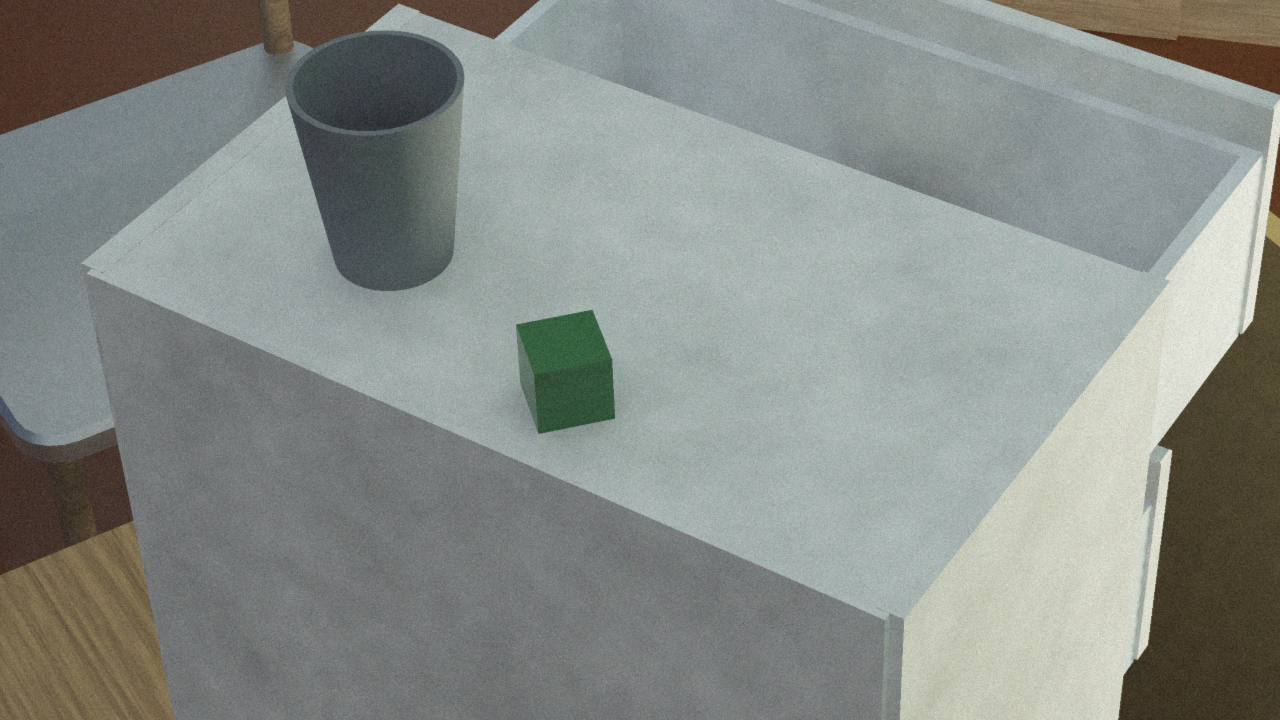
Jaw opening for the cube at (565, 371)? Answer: 38mm
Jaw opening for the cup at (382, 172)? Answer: 64mm
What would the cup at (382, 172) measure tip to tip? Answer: 107mm
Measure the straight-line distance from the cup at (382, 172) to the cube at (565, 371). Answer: 115mm
